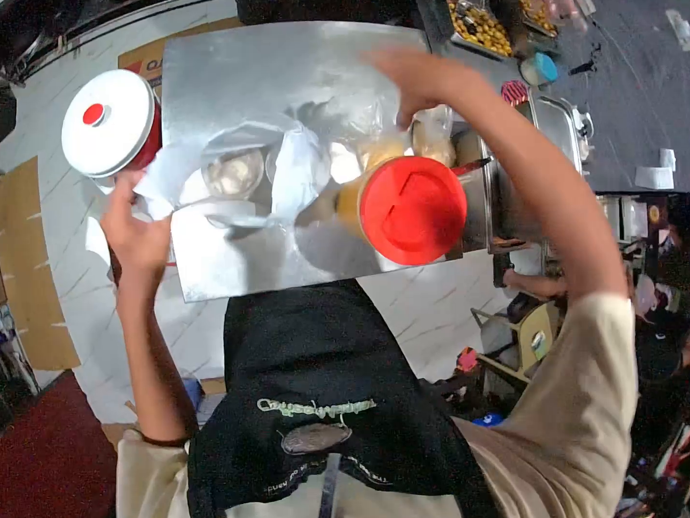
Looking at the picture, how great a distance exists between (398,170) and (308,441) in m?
0.343

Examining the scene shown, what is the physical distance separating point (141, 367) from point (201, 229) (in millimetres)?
385

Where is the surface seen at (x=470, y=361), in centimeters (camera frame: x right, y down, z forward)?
(89.5, 71.5, 189.0)

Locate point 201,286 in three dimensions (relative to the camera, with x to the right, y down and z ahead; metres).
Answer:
(-0.306, 0.059, 0.587)

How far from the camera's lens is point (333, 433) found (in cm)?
21.9

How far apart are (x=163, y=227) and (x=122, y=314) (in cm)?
10.9

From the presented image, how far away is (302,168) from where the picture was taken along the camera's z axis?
459 millimetres

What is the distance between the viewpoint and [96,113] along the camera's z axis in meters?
0.411

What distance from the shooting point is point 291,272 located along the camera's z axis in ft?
2.121

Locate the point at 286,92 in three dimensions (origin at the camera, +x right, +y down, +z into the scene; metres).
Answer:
(-0.123, -0.366, 0.576)

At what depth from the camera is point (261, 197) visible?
0.586 metres

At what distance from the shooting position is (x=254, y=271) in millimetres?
624

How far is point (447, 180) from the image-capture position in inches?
16.01

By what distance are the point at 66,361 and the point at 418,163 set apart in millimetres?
2070

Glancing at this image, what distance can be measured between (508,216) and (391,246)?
0.358m

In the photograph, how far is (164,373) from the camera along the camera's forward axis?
0.281 m

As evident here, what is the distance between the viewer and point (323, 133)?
590 mm
